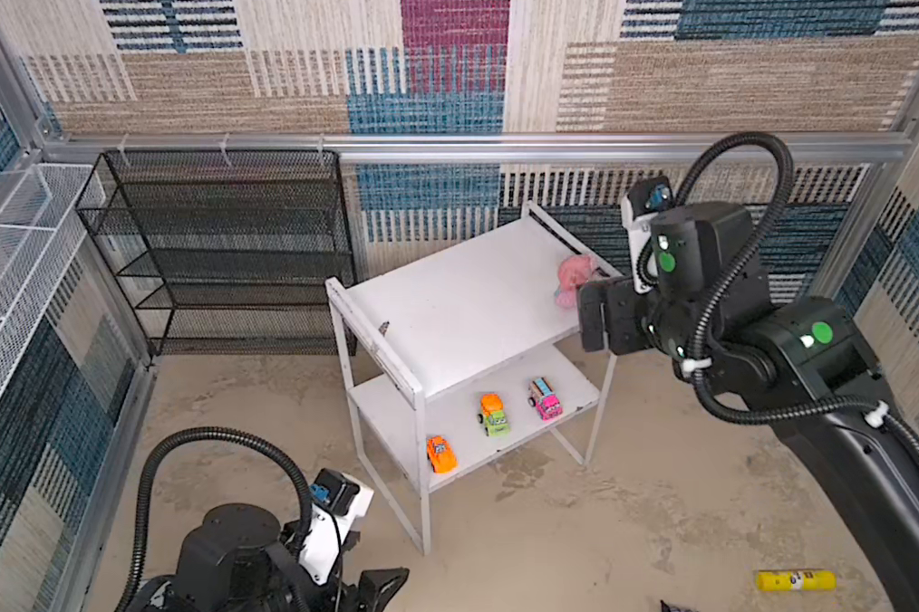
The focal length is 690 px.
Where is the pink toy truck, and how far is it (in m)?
(546, 404), 0.899 m
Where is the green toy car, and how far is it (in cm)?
(491, 415), 88.4 cm
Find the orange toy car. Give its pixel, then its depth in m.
(442, 457), 0.845 m
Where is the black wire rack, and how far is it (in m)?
(213, 250), 1.120 m
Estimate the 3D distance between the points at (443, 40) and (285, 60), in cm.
20.3
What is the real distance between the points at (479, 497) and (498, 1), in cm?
65.6
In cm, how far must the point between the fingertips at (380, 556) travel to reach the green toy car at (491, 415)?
27.0
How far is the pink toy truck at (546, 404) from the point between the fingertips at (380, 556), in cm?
32.6
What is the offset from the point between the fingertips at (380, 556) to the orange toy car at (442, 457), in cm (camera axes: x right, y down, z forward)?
6.1, -8.7, 15.7
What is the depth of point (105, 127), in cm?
94.7
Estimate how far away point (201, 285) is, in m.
1.165
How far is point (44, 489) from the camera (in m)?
0.969
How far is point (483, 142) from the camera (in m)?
0.986
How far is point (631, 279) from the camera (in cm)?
61.3
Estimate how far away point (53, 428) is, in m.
0.990
